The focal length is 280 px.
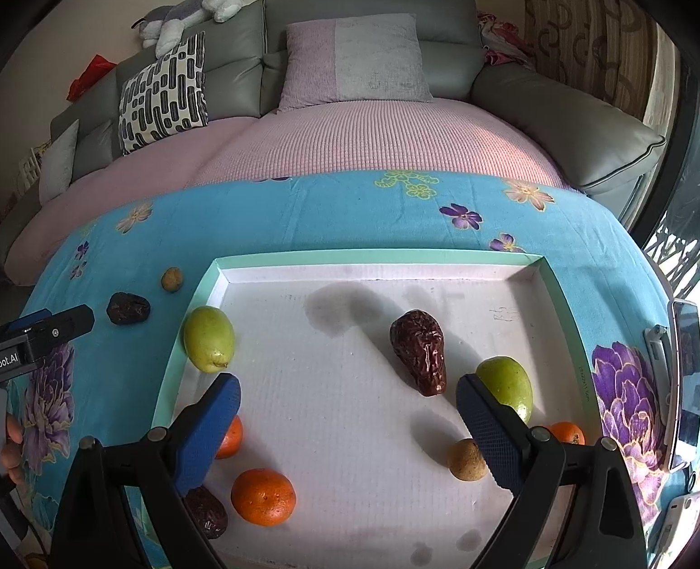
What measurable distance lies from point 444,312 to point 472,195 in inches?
7.17

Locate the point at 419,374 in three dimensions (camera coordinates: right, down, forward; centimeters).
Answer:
(4.1, 5.3, 15.5)

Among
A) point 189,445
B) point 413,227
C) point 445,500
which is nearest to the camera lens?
point 189,445

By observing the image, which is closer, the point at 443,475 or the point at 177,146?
the point at 443,475

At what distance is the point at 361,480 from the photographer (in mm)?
132

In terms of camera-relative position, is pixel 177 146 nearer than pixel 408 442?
No

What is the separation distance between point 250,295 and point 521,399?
0.213 meters

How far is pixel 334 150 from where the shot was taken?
0.409m

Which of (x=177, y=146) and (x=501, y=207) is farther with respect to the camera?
(x=177, y=146)

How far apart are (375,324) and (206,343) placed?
119mm

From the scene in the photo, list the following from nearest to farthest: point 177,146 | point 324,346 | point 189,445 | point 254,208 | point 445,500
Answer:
1. point 189,445
2. point 445,500
3. point 324,346
4. point 254,208
5. point 177,146

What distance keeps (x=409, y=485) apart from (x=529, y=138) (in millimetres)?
645

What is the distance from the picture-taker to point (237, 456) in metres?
0.142

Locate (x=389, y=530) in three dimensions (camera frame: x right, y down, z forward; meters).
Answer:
(0.024, 0.139, 0.110)

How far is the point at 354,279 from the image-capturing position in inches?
8.88

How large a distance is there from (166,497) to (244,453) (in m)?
0.123

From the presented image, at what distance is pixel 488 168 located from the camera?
14.90 inches

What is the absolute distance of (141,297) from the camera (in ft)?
0.739

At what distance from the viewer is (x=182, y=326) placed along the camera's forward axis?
0.580 ft

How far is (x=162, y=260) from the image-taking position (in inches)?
10.78

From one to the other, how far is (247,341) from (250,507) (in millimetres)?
121

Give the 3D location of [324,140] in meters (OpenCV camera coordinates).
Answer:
(-0.042, -0.247, 0.428)

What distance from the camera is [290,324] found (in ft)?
0.668
